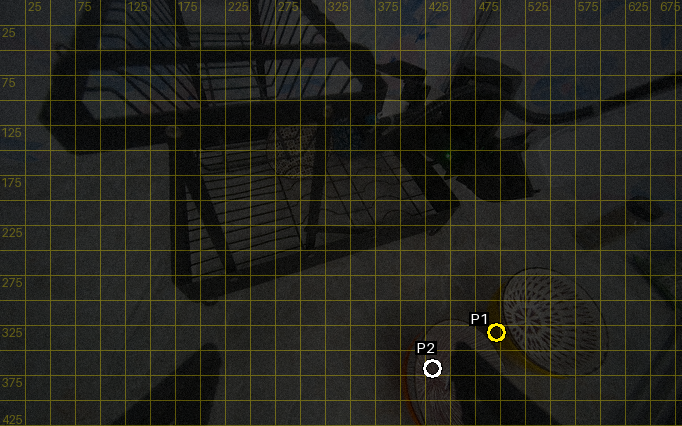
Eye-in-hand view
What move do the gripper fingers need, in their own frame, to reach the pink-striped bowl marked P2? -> 0.116 metres to the right, 0.186 metres down, 0.114 metres forward
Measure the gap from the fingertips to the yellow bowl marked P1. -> 0.305 metres
